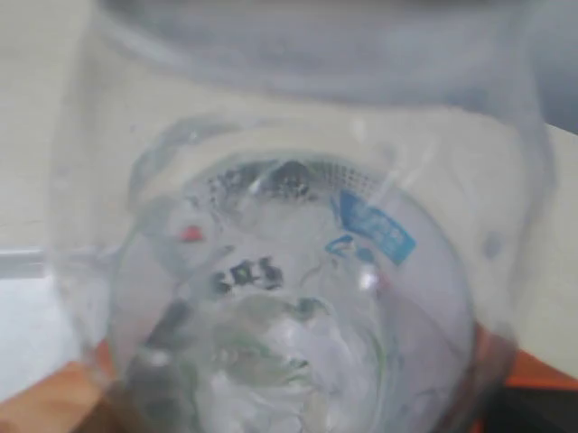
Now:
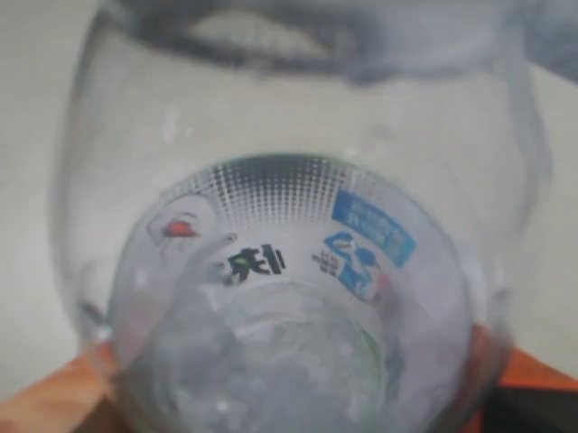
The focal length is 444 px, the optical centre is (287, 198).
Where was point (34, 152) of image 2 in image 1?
out of view
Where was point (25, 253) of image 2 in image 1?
out of view
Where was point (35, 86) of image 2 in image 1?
out of view
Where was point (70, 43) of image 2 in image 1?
out of view
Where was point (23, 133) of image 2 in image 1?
out of view
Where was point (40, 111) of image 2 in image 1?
out of view
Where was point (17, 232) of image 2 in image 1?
out of view
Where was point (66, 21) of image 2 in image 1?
out of view
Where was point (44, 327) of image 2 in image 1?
out of view
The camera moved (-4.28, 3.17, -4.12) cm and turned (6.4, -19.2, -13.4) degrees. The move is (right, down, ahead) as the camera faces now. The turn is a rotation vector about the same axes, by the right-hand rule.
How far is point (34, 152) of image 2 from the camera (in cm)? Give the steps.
Match in image 1: out of view, so can't triangulate
Estimated depth ~ 42.3 cm
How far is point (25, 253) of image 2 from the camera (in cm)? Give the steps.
Match in image 1: out of view, so can't triangulate
Estimated depth ~ 35.5 cm
